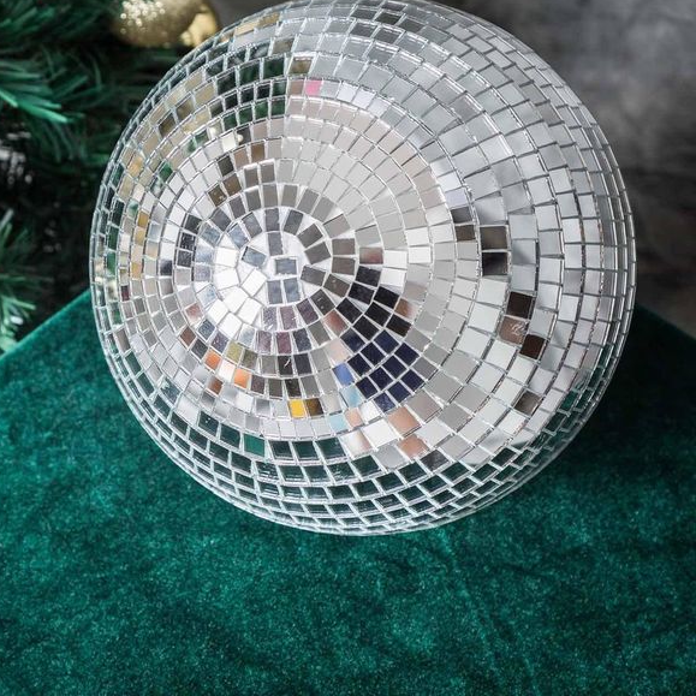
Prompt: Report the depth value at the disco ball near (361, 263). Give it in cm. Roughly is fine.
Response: Approx. 48 centimeters

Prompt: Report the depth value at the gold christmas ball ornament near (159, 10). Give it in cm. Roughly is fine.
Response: Approx. 74 centimeters

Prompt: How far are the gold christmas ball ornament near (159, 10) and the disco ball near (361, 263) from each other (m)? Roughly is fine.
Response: Approx. 0.31 meters

